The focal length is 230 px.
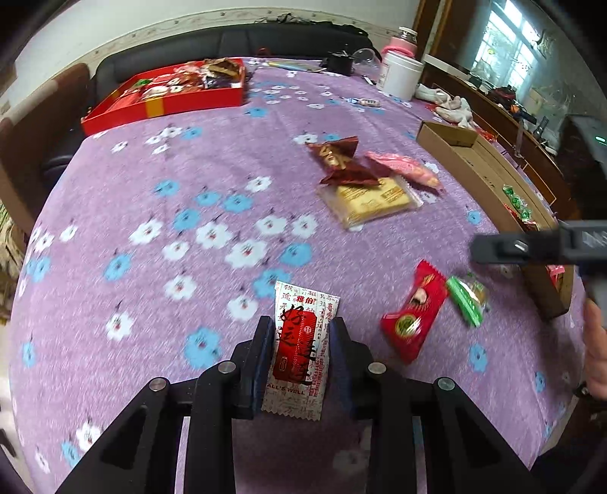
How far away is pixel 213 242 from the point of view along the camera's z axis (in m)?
0.151

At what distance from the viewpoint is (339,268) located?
6.05 inches

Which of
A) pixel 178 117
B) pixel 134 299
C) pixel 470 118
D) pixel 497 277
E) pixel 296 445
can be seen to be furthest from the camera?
pixel 470 118

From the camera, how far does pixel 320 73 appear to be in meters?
0.396

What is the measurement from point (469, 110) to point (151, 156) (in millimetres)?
668

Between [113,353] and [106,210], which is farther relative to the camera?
[106,210]

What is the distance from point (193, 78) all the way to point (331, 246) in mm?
352

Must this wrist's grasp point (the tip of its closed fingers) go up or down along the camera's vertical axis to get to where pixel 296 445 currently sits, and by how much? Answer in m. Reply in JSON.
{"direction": "down", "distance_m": 0.060}

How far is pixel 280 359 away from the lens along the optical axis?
110mm

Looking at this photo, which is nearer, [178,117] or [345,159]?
[345,159]

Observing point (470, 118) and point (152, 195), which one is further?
point (470, 118)

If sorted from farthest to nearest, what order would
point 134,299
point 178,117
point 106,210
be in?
point 178,117 > point 106,210 > point 134,299

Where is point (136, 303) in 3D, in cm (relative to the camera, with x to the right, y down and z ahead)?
(-10.3, 2.6, 11.9)

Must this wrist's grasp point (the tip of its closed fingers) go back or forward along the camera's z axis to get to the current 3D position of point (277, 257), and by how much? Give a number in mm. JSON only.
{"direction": "forward", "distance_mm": 21}

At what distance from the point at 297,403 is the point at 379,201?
0.157 m

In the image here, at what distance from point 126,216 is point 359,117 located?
30.6 cm

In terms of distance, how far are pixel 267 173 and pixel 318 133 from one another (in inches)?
3.83

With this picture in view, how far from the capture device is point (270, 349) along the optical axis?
0.344 feet

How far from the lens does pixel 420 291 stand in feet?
0.435

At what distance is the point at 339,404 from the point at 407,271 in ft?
0.343

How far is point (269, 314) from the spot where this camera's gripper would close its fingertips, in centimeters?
1.8

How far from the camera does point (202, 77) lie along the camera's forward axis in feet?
0.929

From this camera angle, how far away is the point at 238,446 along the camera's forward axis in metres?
0.089

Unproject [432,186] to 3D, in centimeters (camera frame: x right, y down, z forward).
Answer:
(13.8, -7.8, 20.5)

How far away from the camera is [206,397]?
0.061 metres

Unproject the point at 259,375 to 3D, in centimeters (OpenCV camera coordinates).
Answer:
(-1.5, 4.3, 7.9)

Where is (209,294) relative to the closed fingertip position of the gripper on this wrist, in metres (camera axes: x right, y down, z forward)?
(-0.054, -0.015, 0.001)
